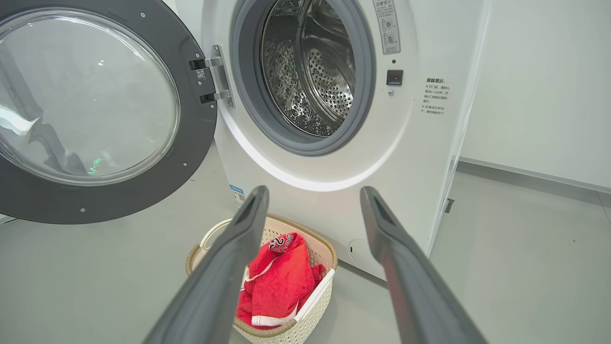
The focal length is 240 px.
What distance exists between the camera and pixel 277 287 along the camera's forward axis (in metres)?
0.456

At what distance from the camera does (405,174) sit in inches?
15.01

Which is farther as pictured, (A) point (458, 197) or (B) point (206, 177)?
(B) point (206, 177)

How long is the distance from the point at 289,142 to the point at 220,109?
0.202m

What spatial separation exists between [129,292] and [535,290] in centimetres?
99.8

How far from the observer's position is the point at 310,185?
529 mm

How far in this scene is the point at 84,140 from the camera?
0.370 meters

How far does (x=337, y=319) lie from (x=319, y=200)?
263mm

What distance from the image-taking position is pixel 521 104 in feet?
2.191

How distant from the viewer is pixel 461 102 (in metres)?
0.293

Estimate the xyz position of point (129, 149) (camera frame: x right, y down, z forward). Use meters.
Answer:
(-0.320, -0.075, 0.417)

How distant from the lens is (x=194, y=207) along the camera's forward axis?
929 millimetres

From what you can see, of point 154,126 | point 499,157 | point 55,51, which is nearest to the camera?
point 55,51

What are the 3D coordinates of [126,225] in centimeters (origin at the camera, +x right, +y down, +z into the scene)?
(-66.8, 13.0, 85.8)

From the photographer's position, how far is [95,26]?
0.336 m

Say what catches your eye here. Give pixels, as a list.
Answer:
- drum (314, 71)

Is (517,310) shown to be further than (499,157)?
No

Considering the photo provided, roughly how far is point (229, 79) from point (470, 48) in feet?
1.486
